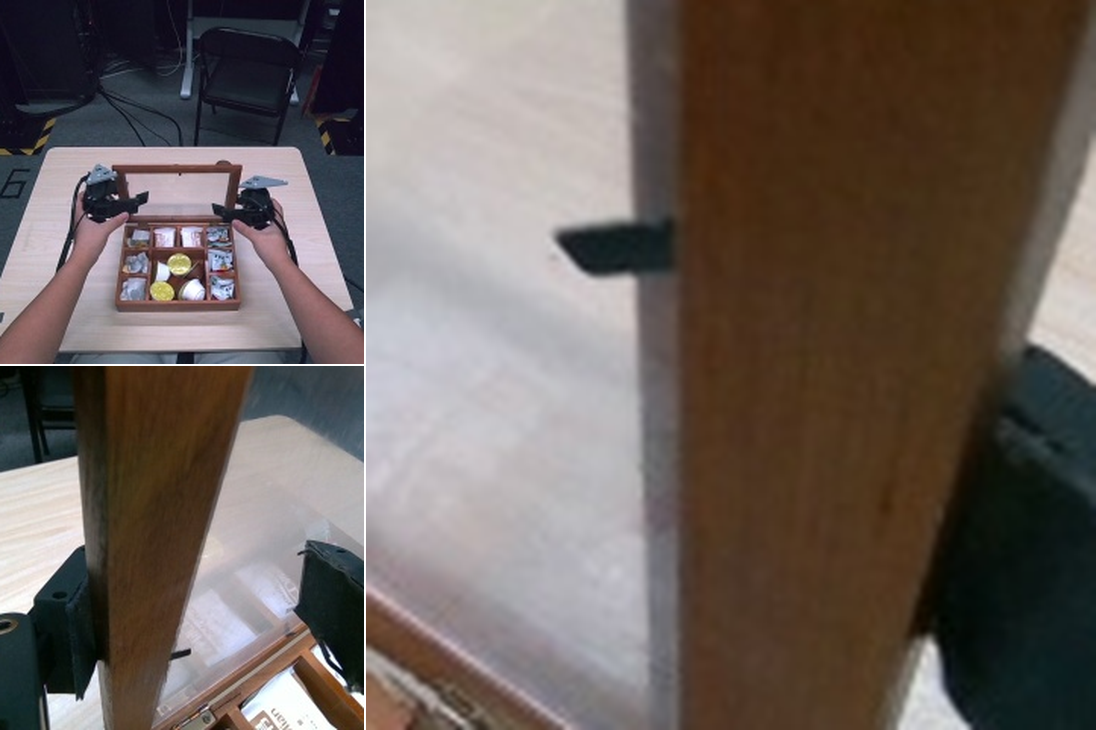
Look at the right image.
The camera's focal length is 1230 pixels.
Operator: how much behind the rail at (x=860, y=211) is the point at (x=1036, y=727)
A) 13 mm B) 23 mm C) 42 mm
Robot: B
Operator: How far would I have to move to get from the rail at (x=860, y=211) to the point at (x=974, y=59) in a straight line?
Robot: 10 mm
Operator: Please identify which of the point at (x=974, y=59) and the point at (x=713, y=624) is nearest the camera.
A) the point at (x=974, y=59) B) the point at (x=713, y=624)
Robot: A
